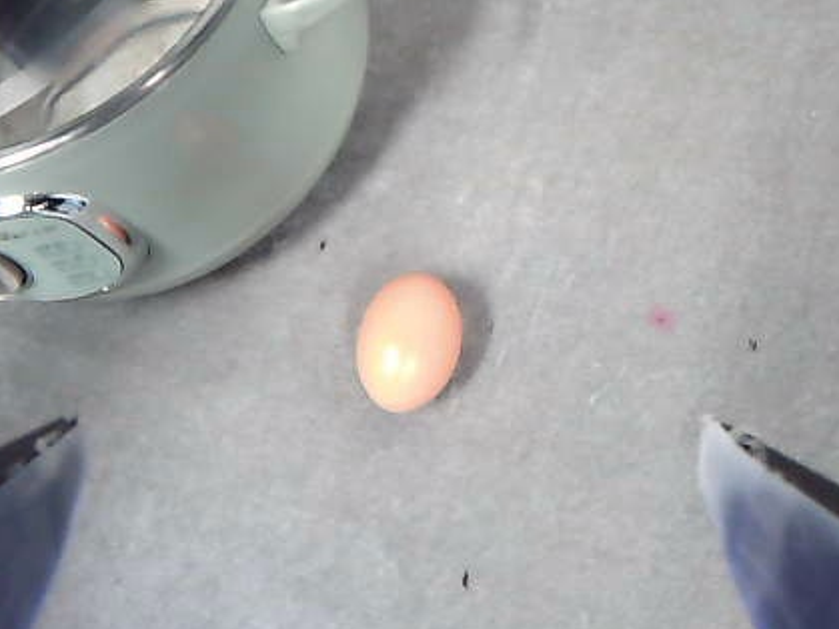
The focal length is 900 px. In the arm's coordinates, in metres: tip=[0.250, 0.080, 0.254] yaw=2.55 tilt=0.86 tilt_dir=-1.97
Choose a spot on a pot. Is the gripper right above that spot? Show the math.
Pot: at (239, 129)
Spot straight below the gripper: (539, 619)
Offset right in the image ~ -0.100 m
Offset up in the image ~ 0.171 m
Image right, in the arm's axes = (cos(yaw), sin(yaw)) = (cos(2.55), sin(2.55)) = (-0.830, 0.558)
Image up, in the arm's axes = (-sin(yaw), cos(yaw)) = (-0.558, -0.830)
Move = offset right * image right + offset up * image up = -0.100 * (-0.830, 0.558) + 0.171 * (-0.558, -0.830) = (-0.012, -0.198) m
Goal = tip + move = (0.250, 0.080) + (-0.012, -0.198) = (0.238, -0.118) m
Distance to move = sqrt((-0.012)**2 + (-0.198)**2) = 0.198 m
Lined up (within 0.02 m)? 0.198 >= 0.02, so no
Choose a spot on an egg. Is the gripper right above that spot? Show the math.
Egg: at (409, 341)
Spot straight below the gripper: (539, 619)
Offset right in the image ~ -0.043 m
Offset up in the image ~ 0.100 m
Image right, in the arm's axes = (cos(yaw), sin(yaw)) = (cos(2.55), sin(2.55)) = (-0.830, 0.558)
Image up, in the arm's axes = (-sin(yaw), cos(yaw)) = (-0.558, -0.830)
Move = offset right * image right + offset up * image up = -0.043 * (-0.830, 0.558) + 0.100 * (-0.558, -0.830) = (-0.020, -0.107) m
Goal = tip + move = (0.250, 0.080) + (-0.020, -0.107) = (0.230, -0.027) m
Distance to move = sqrt((-0.020)**2 + (-0.107)**2) = 0.109 m
Lined up (within 0.02 m)? 0.109 >= 0.02, so no
